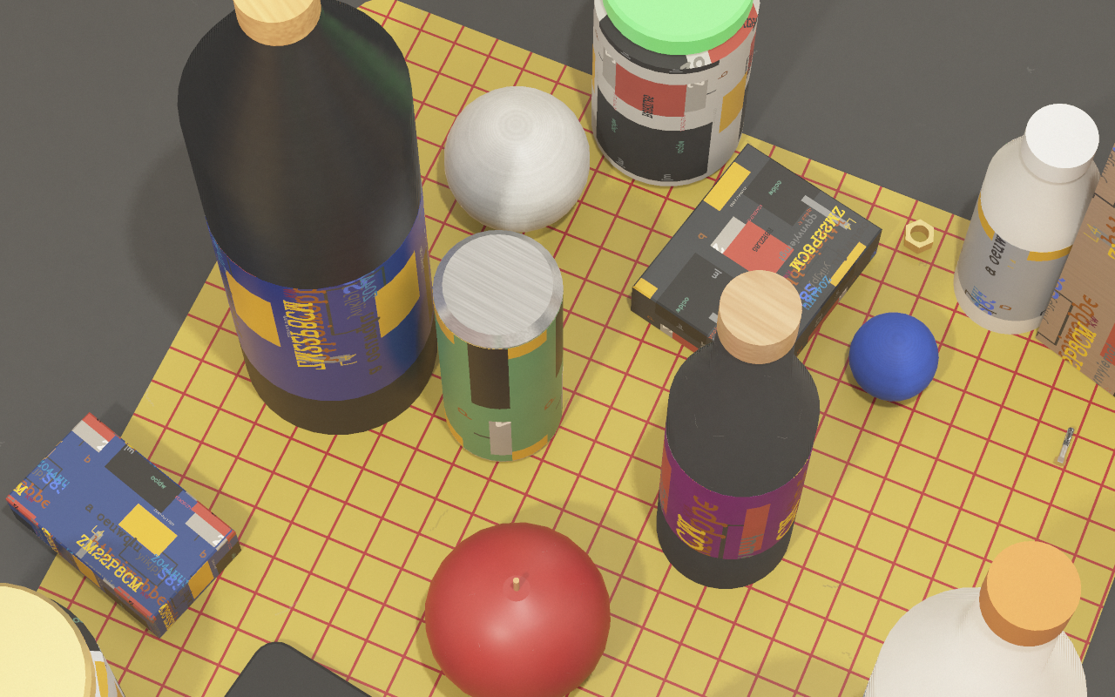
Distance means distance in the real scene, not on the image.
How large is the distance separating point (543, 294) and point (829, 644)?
0.211m

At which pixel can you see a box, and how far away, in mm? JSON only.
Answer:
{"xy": [124, 524], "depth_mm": 1140}

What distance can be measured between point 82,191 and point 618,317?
25.9cm

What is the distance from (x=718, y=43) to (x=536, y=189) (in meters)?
0.111

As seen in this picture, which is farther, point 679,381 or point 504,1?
point 504,1

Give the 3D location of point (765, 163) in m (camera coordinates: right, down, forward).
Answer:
(0.095, -0.085, 1.211)

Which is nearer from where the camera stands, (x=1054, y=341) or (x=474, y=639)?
(x=474, y=639)

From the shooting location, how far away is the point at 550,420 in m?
1.160

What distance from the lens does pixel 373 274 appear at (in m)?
1.050

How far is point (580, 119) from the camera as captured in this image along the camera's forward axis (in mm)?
1251

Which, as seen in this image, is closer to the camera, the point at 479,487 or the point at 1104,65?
the point at 479,487

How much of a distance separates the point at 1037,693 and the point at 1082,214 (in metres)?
0.279

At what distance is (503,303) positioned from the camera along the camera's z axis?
3.493ft

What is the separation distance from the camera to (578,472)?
117.9 centimetres

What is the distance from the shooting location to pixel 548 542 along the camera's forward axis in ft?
3.600

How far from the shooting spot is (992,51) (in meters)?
1.268

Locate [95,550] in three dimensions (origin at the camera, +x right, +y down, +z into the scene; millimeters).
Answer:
(-199, 87, 1136)

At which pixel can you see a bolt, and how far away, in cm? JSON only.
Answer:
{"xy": [1064, 448], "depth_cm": 117.9}

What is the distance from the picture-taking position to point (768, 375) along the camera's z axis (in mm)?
979
